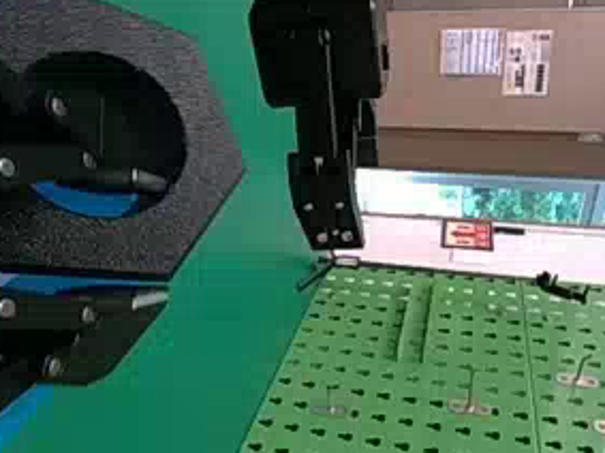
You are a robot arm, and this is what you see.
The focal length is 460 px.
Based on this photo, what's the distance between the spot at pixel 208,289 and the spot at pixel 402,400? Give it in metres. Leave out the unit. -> 0.432
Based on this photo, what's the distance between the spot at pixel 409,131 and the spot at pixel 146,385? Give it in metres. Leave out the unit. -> 2.331
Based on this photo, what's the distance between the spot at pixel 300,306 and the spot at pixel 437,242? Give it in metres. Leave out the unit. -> 0.755
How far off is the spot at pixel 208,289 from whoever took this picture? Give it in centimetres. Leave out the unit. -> 68.2
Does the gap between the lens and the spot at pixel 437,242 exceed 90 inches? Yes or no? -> No.
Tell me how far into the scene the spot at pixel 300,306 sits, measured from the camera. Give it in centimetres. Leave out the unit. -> 106.6
